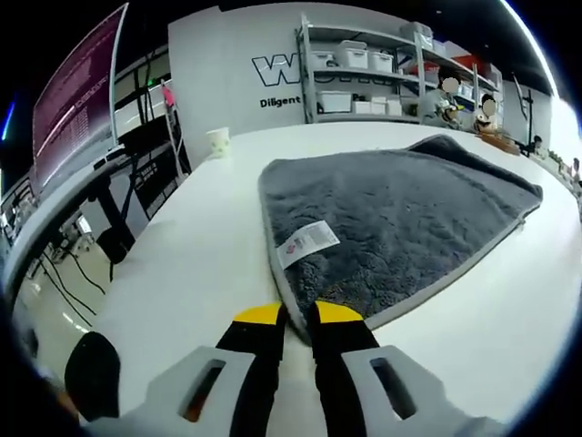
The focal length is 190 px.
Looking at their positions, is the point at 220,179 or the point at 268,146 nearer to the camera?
the point at 220,179

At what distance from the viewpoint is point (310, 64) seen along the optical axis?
150.3 cm

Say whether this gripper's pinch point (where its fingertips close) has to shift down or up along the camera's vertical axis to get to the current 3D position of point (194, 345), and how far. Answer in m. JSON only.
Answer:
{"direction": "down", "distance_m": 0.041}

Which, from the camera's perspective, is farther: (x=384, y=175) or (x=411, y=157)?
(x=411, y=157)

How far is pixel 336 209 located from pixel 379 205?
0.174 ft

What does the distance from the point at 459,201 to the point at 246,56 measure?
274.7 cm

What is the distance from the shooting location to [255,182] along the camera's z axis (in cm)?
32.3

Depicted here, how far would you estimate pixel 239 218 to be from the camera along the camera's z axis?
0.764 ft

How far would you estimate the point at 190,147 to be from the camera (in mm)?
2191

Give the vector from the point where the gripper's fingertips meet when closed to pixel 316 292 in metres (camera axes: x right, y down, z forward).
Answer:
(0.018, 0.003, 0.006)

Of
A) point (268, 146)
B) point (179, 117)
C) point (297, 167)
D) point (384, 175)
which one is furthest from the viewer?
point (179, 117)

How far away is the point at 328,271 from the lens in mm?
144

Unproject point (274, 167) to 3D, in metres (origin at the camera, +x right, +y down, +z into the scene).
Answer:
(-0.036, -0.089, 0.332)

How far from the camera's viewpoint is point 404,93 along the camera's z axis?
7.193 feet

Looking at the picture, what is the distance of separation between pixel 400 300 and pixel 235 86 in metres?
2.723

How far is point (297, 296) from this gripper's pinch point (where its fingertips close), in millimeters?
9

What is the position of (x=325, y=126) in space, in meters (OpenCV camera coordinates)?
(0.146, -0.438, 0.833)

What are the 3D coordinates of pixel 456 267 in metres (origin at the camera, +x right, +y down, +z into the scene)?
(0.147, 0.044, 0.125)

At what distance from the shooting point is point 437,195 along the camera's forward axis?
0.214m

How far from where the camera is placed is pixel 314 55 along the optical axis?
1.565 m

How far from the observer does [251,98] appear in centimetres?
213.9

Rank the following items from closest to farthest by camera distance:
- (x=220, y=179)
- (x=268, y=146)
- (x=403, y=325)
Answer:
(x=403, y=325)
(x=220, y=179)
(x=268, y=146)

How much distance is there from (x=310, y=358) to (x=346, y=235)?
112mm

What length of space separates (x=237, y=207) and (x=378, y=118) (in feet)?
8.900

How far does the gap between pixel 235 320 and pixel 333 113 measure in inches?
94.46

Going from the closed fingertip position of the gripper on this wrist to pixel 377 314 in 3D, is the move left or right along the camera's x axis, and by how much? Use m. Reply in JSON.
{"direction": "right", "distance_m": 0.059}

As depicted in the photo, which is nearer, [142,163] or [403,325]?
[403,325]
